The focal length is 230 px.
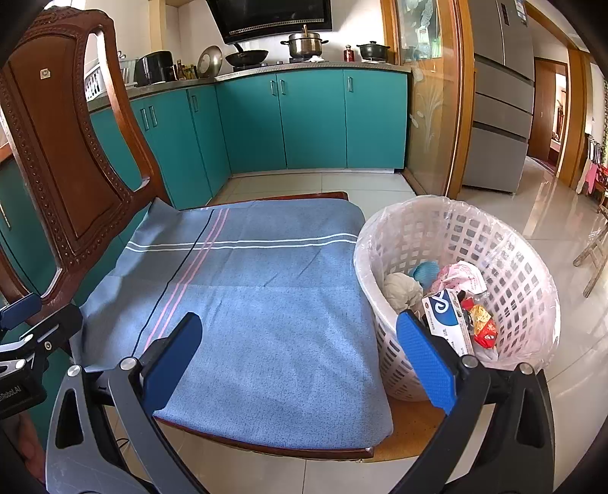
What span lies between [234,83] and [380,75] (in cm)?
89.2

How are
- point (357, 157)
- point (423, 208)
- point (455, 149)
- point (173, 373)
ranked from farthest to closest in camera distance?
point (357, 157) > point (455, 149) > point (423, 208) > point (173, 373)

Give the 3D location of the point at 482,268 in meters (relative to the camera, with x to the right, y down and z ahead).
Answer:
(0.289, 0.033, 0.291)

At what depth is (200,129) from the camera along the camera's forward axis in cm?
108.8

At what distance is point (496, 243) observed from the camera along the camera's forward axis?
26.2 centimetres

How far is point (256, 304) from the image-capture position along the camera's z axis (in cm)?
24.9

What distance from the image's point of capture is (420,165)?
1196mm

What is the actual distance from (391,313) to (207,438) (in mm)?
197

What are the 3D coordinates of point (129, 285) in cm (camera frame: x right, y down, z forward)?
(-26.5, 5.7, 28.7)

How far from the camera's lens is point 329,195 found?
1.394ft

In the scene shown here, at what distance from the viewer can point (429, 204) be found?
0.991 feet

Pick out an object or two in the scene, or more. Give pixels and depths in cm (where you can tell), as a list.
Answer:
- blue cloth [266,304]: 24.8 cm
- white lattice basket [524,289]
- red snack wrapper [483,327]: 24.1 cm
- grey fridge [498,114]
- glass door [433,114]

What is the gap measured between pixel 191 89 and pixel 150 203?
942 mm

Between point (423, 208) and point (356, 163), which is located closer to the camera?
point (423, 208)

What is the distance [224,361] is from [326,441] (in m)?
0.120

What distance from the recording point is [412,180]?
4.294ft

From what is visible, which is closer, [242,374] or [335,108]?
[242,374]

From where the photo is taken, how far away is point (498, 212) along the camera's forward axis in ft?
3.551
